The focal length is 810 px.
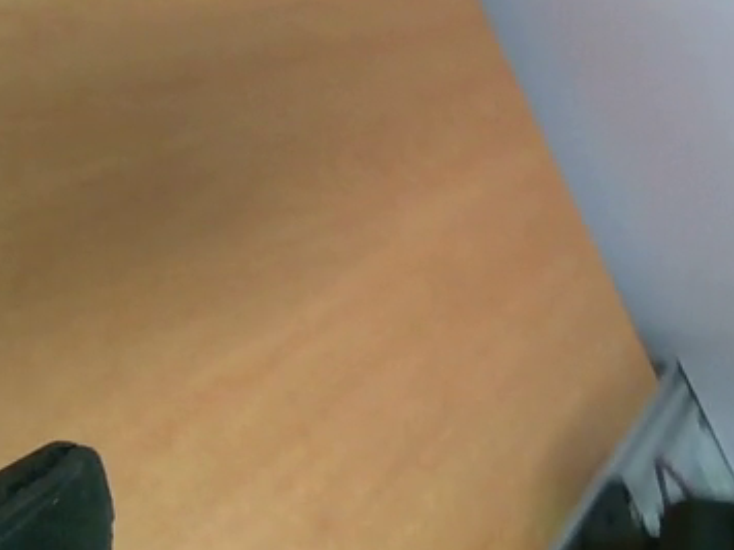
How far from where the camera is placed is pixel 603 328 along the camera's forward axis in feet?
2.61

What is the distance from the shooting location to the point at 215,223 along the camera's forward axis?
508 millimetres

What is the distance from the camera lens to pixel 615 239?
845 millimetres

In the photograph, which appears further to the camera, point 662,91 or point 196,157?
point 662,91

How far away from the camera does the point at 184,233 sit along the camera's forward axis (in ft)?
1.61

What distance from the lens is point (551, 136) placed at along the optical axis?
843 mm

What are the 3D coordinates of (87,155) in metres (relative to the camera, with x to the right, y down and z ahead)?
(-0.155, -0.067, 0.460)

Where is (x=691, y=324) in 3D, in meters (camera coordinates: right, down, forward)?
(0.344, 0.053, 0.834)

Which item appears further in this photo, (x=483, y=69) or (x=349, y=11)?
(x=483, y=69)

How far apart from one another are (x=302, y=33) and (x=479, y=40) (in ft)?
0.82

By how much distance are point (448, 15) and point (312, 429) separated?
1.449ft

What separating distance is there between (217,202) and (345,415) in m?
0.16

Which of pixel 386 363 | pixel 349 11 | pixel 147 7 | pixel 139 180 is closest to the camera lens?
pixel 139 180

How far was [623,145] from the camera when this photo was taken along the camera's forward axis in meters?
0.80

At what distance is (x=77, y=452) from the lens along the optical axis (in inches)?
3.99

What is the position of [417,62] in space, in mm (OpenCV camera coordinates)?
(45, -189, 705)

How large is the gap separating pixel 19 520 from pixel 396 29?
658 mm

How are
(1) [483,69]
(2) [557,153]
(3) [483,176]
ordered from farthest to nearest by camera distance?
(2) [557,153], (1) [483,69], (3) [483,176]

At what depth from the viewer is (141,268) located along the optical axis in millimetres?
465

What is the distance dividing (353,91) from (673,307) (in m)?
0.43

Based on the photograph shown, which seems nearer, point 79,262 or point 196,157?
point 79,262

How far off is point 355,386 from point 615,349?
358 millimetres

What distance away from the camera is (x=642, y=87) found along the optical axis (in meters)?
0.77
